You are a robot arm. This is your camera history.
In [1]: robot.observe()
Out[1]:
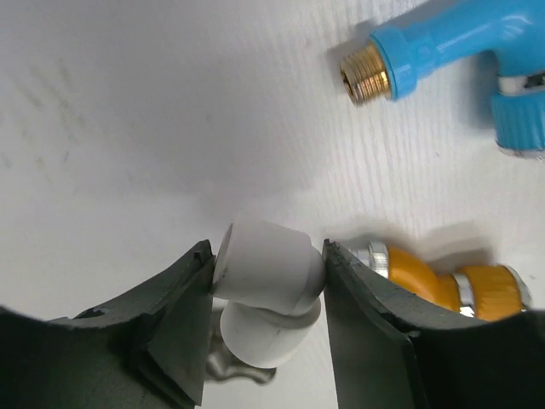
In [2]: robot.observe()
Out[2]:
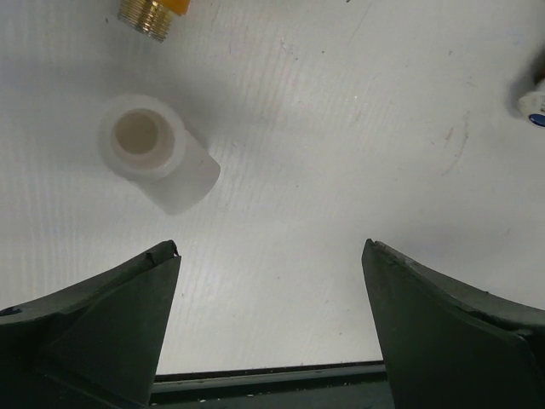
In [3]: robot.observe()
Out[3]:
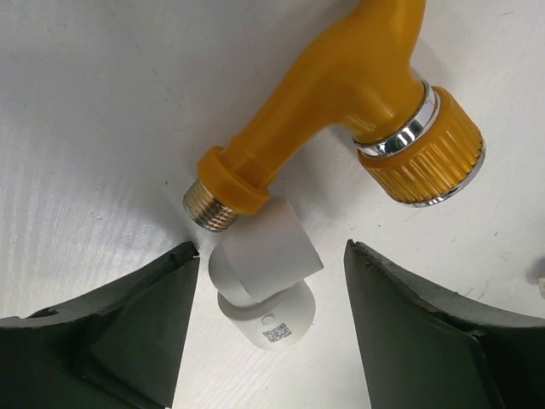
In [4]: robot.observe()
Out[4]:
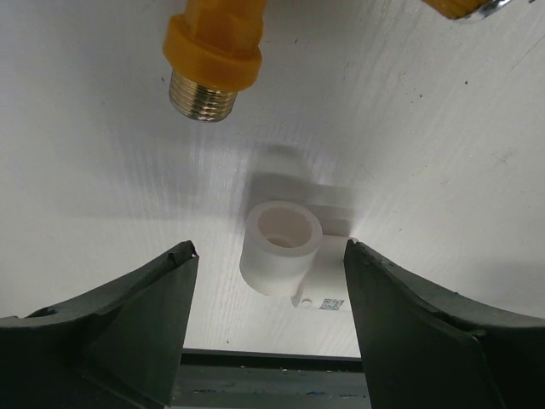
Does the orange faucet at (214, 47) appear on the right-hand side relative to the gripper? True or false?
false

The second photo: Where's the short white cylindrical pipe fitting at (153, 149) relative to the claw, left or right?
To center on the short white cylindrical pipe fitting at (153, 149), the arm must translate left.

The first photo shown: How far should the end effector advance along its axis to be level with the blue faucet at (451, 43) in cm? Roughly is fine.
The along-axis distance from the fingertips to the blue faucet at (451, 43) works out to 4cm.

